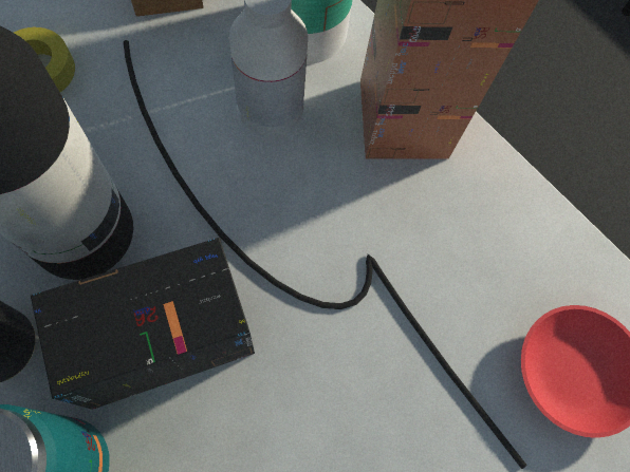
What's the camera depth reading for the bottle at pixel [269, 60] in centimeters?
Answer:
40.5 cm
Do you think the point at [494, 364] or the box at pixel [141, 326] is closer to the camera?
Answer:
the box at pixel [141, 326]
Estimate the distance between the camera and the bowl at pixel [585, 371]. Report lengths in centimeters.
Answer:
43.7 cm
